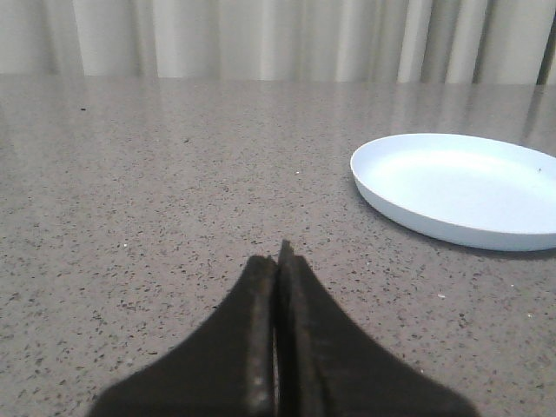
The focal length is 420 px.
**Tell me the distance from the camera to point 133,180. [inches]**
14.2 in.

**Which is at a greater distance from the camera, point 262,177 or point 299,253?**
Point 262,177.

**Work out how far point 536,386 is from the camera's viewpoint. [inches]**
7.2 in.

**Is it the case that point 522,56 lies farther from the camera than point 106,321?**
Yes.

